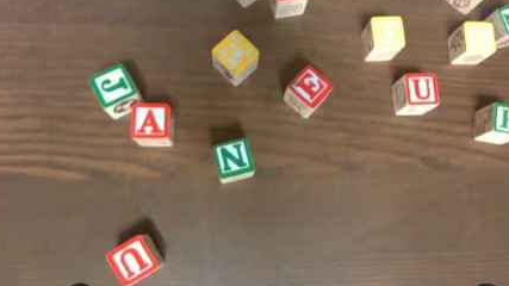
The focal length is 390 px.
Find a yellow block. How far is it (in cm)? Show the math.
Location: (235, 54)
Endpoints: (220, 42), (251, 73)
Size in the image = √((251 - 220)² + (73 - 42)²) = 44 px
True size ≈ 3.8 cm
Depth = focal length × true size / size in the image = 390 × 3.8 / 44 = 33.7 cm
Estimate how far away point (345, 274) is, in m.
0.34
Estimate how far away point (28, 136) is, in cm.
33.1
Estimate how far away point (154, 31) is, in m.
0.36
